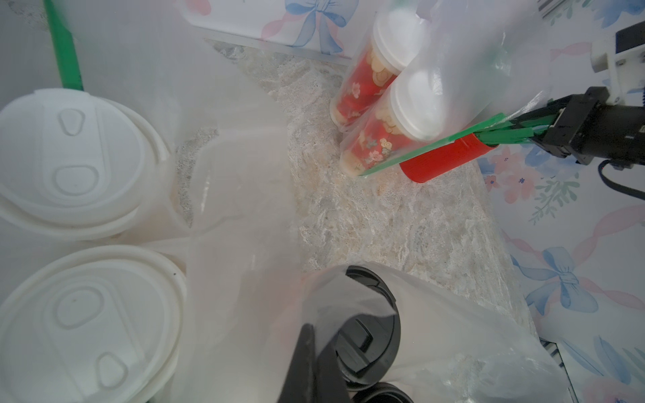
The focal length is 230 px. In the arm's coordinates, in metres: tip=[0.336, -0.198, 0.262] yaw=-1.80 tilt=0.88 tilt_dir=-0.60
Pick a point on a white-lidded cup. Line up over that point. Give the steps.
White-lidded cup: pixel (84, 154)
Going straight down, the gripper lands at: (245, 301)
Offset right in the image ≈ -0.122 m
Offset up in the image ≈ 0.088 m
Image right, in the arm's axes = (cos(yaw), sin(yaw)) = (cos(-1.80), sin(-1.80)) = (-0.227, -0.974)
Image up, in the arm's axes = (-sin(yaw), cos(yaw)) = (0.974, -0.227)
Move = offset right × image right + offset up × image up = -0.122 × (-0.227, -0.974) + 0.088 × (0.974, -0.227) = (0.113, 0.099) m
Target = tip + move = (0.336, -0.198) + (0.113, 0.099) = (0.449, -0.099) m
Length of the move = √(0.113² + 0.099²) = 0.150 m
Lined up to begin with (within 0.02 m)? 0.150 ≥ 0.02, so no
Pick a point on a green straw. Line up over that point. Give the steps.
Green straw: pixel (61, 37)
Going straight down, the gripper lands at: (245, 301)
Offset right in the image ≈ -0.140 m
Offset up in the image ≈ 0.147 m
Image right, in the arm's axes = (cos(yaw), sin(yaw)) = (cos(-1.80), sin(-1.80)) = (-0.227, -0.974)
Image up, in the arm's axes = (-sin(yaw), cos(yaw)) = (0.974, -0.227)
Move = offset right × image right + offset up × image up = -0.140 × (-0.227, -0.974) + 0.147 × (0.974, -0.227) = (0.175, 0.103) m
Target = tip + move = (0.336, -0.198) + (0.175, 0.103) = (0.511, -0.095) m
Length of the move = √(0.175² + 0.103²) = 0.203 m
Lined up to begin with (within 0.02 m)? 0.203 ≥ 0.02, so no
